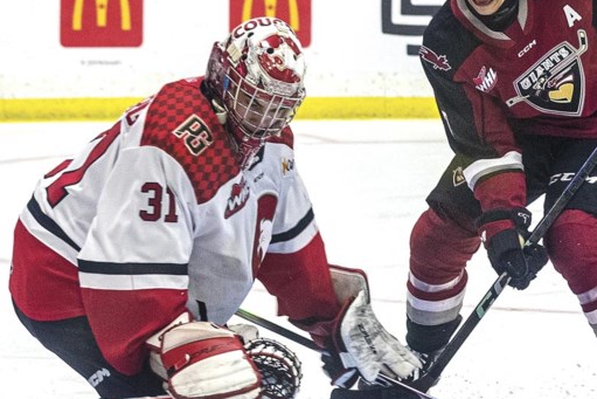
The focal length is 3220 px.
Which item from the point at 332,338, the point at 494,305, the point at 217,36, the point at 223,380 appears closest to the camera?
the point at 223,380

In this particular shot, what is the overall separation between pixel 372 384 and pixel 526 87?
662mm

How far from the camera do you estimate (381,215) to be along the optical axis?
10.2 meters

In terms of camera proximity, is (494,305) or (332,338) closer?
(332,338)

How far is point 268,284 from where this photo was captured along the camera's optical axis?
18.3 feet

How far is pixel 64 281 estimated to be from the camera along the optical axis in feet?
16.7

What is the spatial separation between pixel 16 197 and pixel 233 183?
5626 millimetres

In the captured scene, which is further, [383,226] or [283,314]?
[383,226]

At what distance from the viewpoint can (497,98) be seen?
6245mm

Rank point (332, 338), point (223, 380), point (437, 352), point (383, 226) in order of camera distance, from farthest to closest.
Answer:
1. point (383, 226)
2. point (437, 352)
3. point (332, 338)
4. point (223, 380)

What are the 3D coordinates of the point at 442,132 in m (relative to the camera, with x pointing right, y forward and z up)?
(0.62, 13.90, 0.29)

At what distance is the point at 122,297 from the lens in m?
4.68

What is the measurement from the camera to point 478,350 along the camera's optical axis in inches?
284

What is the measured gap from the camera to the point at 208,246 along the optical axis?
5.01 m

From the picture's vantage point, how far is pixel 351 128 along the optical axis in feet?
46.0

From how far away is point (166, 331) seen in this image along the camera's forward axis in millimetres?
4680

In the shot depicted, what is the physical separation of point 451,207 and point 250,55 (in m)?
1.68

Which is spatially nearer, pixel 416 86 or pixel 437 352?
pixel 437 352

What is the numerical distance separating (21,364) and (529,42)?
1439 mm

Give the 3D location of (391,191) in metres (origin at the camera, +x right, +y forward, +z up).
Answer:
(0.32, 11.05, 0.03)

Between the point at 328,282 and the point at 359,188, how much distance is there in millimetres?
5568

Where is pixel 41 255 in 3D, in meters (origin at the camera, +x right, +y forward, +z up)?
(-0.41, 5.13, -0.09)

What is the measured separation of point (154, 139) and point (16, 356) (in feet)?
7.56
